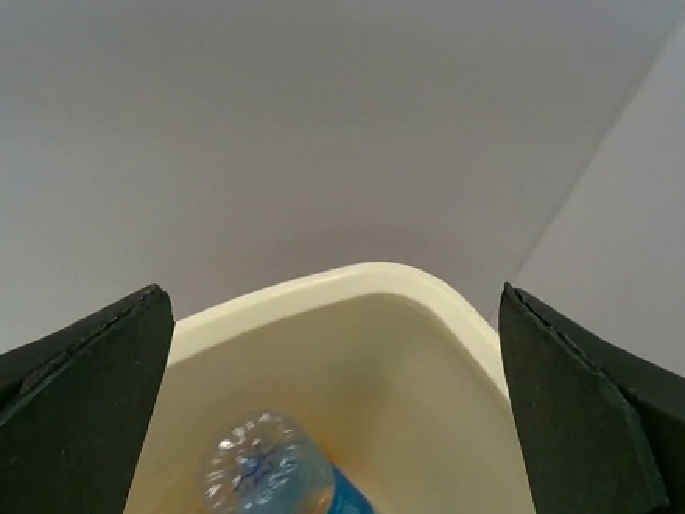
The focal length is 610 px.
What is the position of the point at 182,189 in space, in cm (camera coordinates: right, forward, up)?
(-8.8, 33.7, 3.7)

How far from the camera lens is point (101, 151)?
12.09 inches

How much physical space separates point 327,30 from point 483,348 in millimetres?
171

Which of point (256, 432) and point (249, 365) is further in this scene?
point (256, 432)

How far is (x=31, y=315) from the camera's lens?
394 millimetres

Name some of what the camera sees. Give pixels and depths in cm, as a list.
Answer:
- bin (327, 282): 31.5 cm
- blue-labelled bottle (284, 482): 32.6 cm

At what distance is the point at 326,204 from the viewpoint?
368 millimetres

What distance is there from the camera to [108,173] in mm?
318

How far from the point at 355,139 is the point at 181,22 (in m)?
0.111

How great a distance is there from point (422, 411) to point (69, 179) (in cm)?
23.3

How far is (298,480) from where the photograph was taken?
0.330 m

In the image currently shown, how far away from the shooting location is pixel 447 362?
1.062 ft

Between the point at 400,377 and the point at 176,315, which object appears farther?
the point at 176,315

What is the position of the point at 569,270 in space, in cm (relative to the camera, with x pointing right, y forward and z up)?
(15.7, 41.9, -0.9)

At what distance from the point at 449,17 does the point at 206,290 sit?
230 millimetres

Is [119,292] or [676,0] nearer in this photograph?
[676,0]

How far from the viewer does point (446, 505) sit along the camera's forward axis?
0.362m

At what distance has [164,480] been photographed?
0.293 meters
